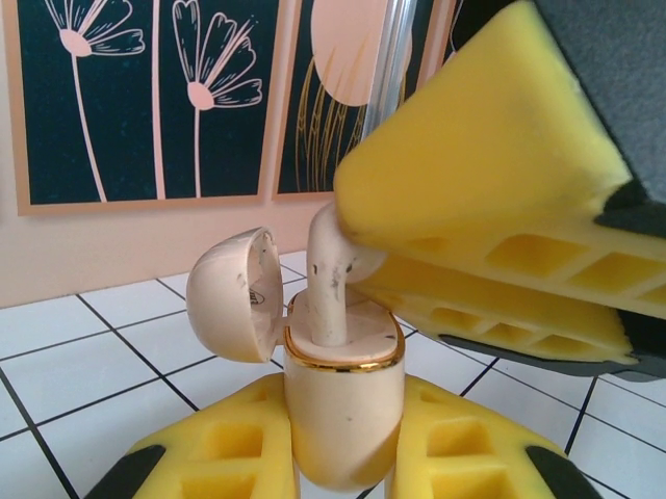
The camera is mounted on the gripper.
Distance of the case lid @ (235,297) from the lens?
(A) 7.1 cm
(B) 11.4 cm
(A) 7.1 cm
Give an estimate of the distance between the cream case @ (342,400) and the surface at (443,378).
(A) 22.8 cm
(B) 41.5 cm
(B) 41.5 cm
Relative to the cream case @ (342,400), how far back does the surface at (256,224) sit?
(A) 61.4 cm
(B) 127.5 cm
(A) 61.4 cm
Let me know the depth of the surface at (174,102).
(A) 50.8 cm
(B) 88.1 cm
(A) 50.8 cm
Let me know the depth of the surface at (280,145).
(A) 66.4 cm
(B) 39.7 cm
(A) 66.4 cm
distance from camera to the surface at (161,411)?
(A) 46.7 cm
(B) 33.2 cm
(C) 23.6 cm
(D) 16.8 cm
(B) 33.2 cm
